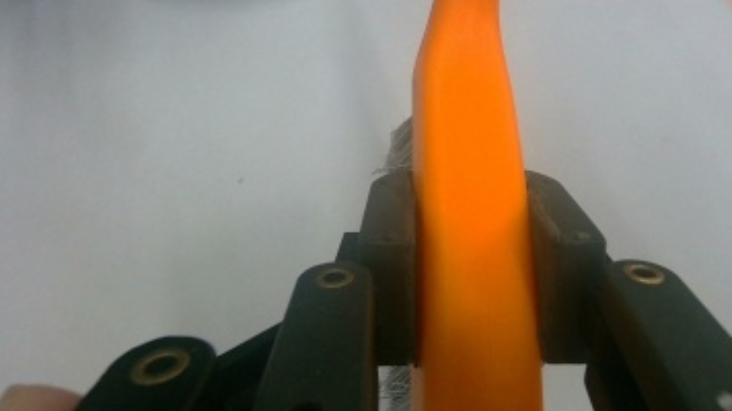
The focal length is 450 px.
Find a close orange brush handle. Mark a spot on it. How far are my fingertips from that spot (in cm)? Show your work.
Where the fingertips would meet: pixel (464, 239), depth: about 11.2 cm
Close orange brush handle: pixel (476, 377), depth: about 7.5 cm
Ahead = object depth - fingertip depth = 7.5 - 11.2 = -3.7 cm
Right of the fingertips: about -0.1 cm
Down from the fingertips: about 2.1 cm
Straight-line distance = sqrt(ahead^2 + right^2 + down^2) = sqrt((-3.7)^2 + (-0.1)^2 + 2.1^2) = 4.3 cm
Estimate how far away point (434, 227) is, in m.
0.083
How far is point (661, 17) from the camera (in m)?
0.257
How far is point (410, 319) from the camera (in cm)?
7.6
